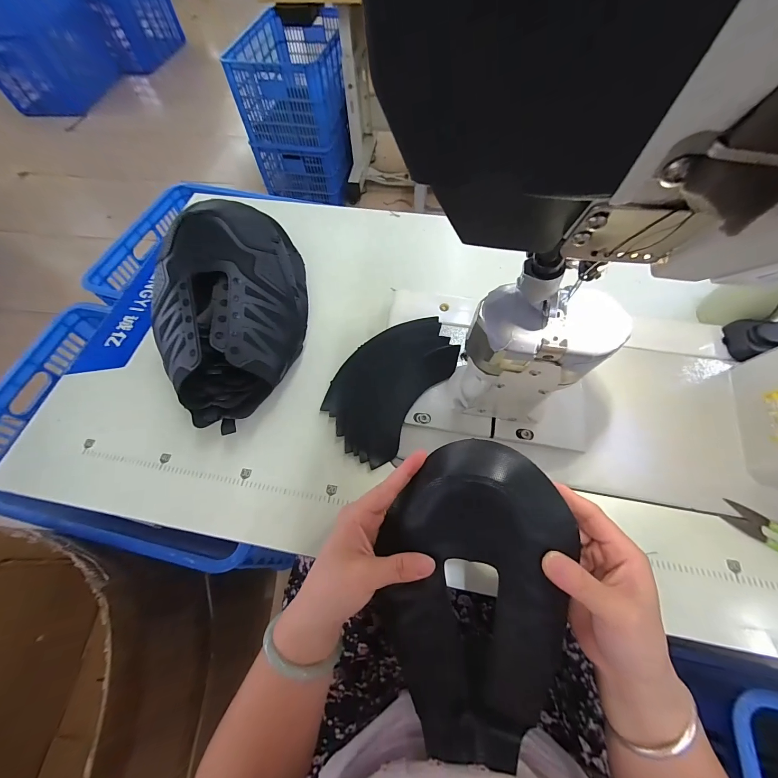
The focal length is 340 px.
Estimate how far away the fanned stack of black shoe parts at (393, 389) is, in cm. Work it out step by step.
Opposite edges: (437, 318), (344, 451)
Real span ≈ 19.2 cm
Span in the image = √((437 − 344)² + (451 − 318)²) = 162 px
Distance from the camera = focal length × real span / span in the image = 340 × 19.2 / 162 = 40.3 cm
